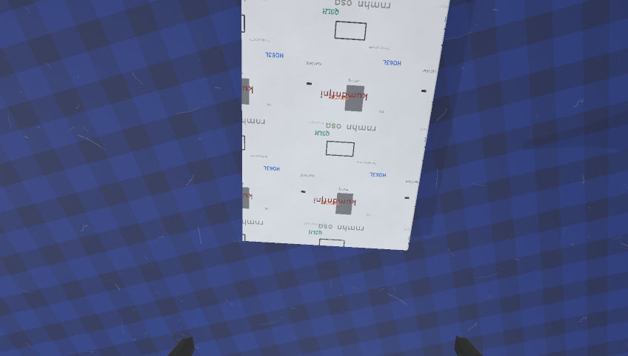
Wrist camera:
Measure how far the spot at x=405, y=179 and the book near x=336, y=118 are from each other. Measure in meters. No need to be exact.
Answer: 0.06 m
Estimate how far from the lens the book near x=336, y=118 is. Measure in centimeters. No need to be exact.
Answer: 22 cm
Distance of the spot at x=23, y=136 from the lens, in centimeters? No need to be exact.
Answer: 25 cm
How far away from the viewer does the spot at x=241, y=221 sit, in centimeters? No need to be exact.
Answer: 27 cm
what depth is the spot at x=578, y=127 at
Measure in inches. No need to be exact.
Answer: 10 in
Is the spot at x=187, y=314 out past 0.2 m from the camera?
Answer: yes
